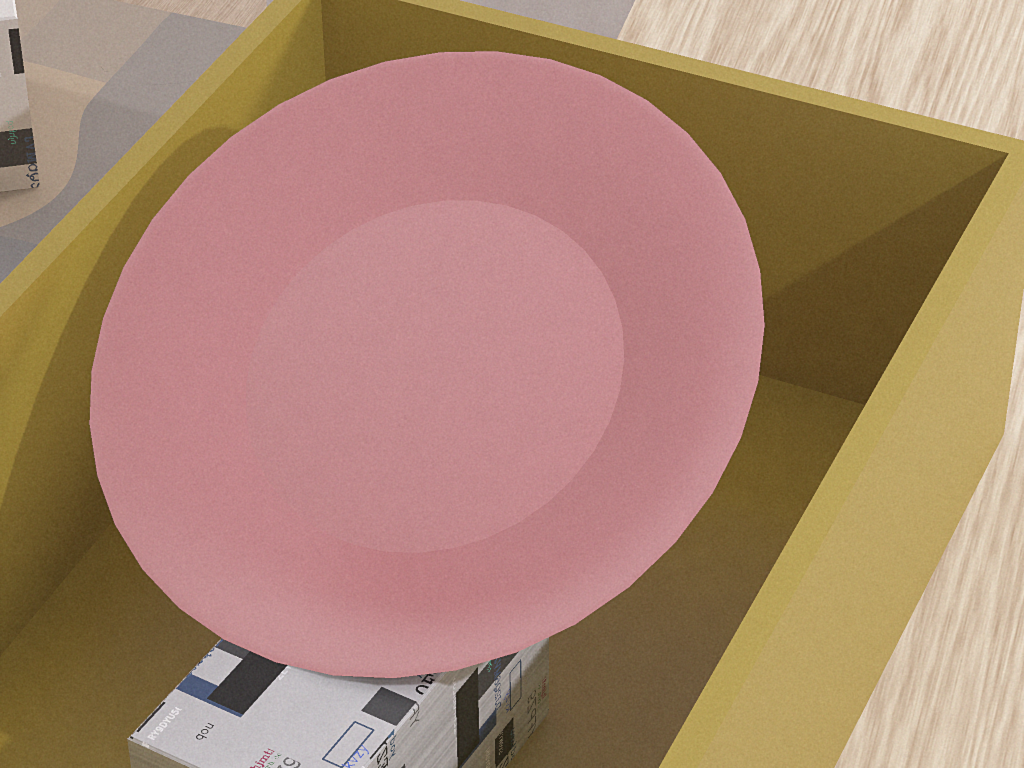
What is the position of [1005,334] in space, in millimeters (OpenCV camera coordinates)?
(160, -16, 946)

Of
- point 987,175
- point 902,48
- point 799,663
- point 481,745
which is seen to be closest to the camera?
point 799,663

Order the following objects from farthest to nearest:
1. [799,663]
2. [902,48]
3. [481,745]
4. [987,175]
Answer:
1. [902,48]
2. [987,175]
3. [481,745]
4. [799,663]

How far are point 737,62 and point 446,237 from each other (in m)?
0.322

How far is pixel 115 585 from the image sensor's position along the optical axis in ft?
3.070

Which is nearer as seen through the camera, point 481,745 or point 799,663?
point 799,663

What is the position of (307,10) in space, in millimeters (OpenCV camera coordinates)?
(-69, -126, 990)

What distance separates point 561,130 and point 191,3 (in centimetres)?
205.2

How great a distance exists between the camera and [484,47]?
979 millimetres

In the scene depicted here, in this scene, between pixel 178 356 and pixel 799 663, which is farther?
pixel 178 356

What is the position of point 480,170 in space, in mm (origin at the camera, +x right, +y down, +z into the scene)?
(-9, -64, 880)

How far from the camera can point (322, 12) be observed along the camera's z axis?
39.41 inches

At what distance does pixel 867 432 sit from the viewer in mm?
813

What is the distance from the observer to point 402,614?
815 millimetres

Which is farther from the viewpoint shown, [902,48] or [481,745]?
[902,48]

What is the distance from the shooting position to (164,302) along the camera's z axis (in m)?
0.879

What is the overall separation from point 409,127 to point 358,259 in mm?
44

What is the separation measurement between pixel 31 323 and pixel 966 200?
11.69 inches

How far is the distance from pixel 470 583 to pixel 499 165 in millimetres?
136

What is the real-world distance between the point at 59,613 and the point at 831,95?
0.296m

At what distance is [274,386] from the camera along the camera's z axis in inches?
34.20

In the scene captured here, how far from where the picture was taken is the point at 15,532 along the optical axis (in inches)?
35.38

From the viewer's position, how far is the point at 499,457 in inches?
33.05
